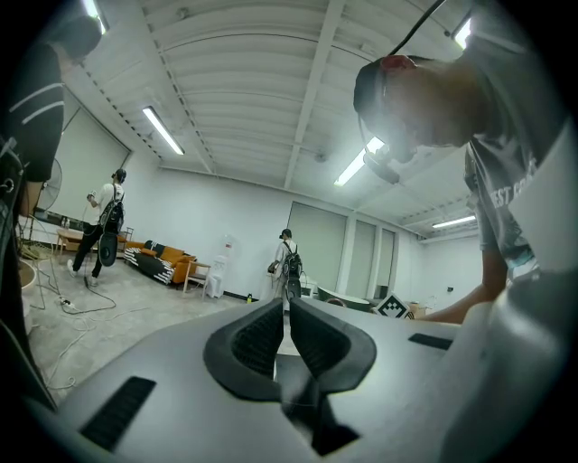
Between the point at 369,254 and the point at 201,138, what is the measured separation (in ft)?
15.757

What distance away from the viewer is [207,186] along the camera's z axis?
3.017 meters

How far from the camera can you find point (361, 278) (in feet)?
10.816

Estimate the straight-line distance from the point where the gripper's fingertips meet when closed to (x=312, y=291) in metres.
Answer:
2.713

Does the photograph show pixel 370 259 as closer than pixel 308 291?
No

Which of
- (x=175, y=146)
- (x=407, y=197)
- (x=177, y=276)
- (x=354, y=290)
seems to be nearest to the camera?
(x=175, y=146)

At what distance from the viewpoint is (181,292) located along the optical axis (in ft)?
6.561

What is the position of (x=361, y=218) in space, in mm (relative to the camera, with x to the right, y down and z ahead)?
(2080, -378, 3556)

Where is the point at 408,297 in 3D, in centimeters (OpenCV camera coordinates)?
(388.7, 213.0, 327.4)

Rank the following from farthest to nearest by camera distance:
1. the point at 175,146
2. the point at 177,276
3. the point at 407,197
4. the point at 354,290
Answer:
the point at 354,290, the point at 407,197, the point at 177,276, the point at 175,146

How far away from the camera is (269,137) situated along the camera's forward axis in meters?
1.897

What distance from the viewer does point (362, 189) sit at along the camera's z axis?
270.5 cm

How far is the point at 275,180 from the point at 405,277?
481.1cm

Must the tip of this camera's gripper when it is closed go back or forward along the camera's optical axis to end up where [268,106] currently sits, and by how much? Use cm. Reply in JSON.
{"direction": "forward", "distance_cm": 124.5}

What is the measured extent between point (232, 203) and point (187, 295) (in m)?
2.142

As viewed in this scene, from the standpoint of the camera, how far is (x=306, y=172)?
2619mm

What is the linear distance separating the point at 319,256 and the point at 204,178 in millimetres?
3502

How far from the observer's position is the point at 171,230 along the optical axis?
2.717 metres

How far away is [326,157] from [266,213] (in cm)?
186.7

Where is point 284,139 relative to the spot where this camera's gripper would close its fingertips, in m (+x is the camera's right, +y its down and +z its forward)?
(-0.065, -1.483, 1.772)

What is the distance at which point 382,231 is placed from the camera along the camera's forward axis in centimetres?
368.3

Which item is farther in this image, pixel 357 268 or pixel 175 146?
pixel 357 268

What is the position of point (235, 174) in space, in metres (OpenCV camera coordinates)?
(-1.253, -1.360, 3.009)

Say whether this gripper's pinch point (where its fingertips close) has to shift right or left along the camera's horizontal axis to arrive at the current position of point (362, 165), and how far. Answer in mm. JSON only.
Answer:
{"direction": "right", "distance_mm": 1024}

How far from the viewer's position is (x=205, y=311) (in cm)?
171.8

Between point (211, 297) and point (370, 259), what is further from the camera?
point (370, 259)

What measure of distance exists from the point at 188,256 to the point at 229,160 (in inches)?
88.62
